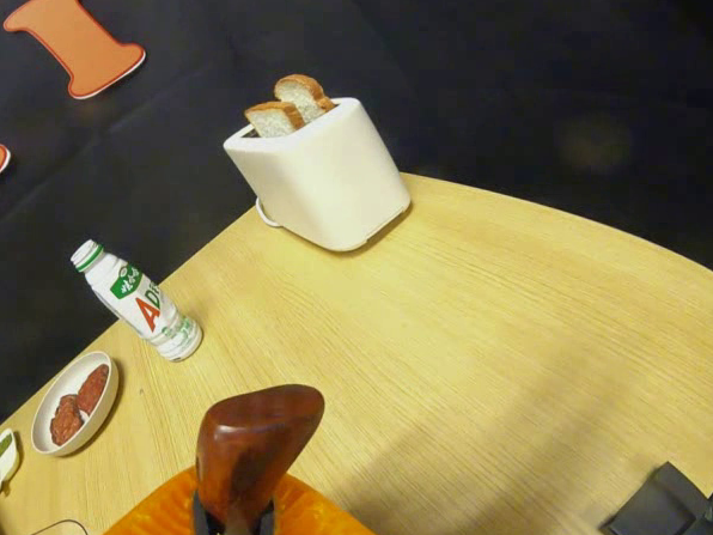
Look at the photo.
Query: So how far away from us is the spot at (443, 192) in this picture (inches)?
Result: 16.6 in
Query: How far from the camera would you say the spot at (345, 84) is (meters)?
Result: 0.754 m
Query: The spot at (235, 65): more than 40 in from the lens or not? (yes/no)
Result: No
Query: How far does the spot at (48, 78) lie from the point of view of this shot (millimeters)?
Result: 425 mm
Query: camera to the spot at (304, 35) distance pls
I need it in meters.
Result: 0.661 m
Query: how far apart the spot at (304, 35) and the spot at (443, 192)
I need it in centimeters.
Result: 53.8 cm
